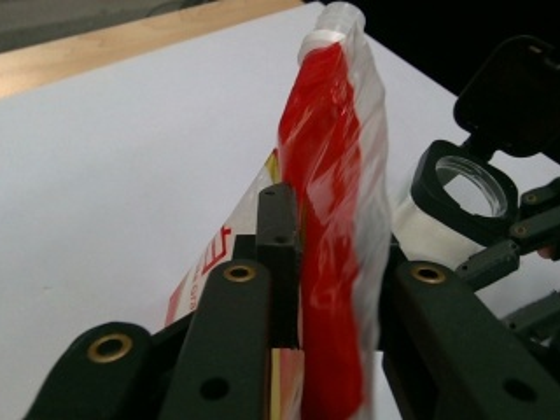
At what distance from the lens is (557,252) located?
0.732ft

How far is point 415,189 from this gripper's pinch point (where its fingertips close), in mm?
174

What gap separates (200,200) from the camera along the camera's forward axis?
0.30 meters

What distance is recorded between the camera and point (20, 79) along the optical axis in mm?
337

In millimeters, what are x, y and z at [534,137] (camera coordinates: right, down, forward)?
(187, -53, 282)

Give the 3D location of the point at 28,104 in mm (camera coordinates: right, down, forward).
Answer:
(-204, -86, 302)

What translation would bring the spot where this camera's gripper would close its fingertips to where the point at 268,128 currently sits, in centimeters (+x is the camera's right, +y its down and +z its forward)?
(-1.9, -8.1, 25.7)

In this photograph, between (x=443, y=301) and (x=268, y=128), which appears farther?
(x=268, y=128)

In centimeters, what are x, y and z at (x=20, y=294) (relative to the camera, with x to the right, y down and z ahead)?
(-15.3, 5.0, 21.8)

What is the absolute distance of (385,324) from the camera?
0.08 metres

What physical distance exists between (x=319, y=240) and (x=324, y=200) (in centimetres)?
1.0

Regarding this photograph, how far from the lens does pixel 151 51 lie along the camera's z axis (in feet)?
1.26

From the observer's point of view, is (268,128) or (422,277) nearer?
(422,277)

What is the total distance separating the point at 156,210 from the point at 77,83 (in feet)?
0.50

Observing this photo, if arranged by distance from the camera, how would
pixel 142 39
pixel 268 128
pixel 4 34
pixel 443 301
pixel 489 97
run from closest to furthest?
pixel 443 301, pixel 489 97, pixel 268 128, pixel 142 39, pixel 4 34

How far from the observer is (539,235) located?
210 millimetres

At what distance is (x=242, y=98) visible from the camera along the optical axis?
38.3 cm

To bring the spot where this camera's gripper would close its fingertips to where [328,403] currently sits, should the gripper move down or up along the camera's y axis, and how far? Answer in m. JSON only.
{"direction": "down", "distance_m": 0.035}

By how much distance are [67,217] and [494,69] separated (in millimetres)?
315

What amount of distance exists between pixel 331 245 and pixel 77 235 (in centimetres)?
22.1

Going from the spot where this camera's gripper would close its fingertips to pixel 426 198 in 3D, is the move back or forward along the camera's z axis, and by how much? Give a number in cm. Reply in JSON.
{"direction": "forward", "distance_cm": 14.4}

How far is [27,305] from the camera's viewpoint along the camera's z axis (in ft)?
0.71

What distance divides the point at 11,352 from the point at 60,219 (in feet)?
0.29

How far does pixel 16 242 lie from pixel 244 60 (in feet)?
0.96

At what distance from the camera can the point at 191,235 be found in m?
0.28

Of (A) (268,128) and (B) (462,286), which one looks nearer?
(B) (462,286)

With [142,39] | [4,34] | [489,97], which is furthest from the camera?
[4,34]
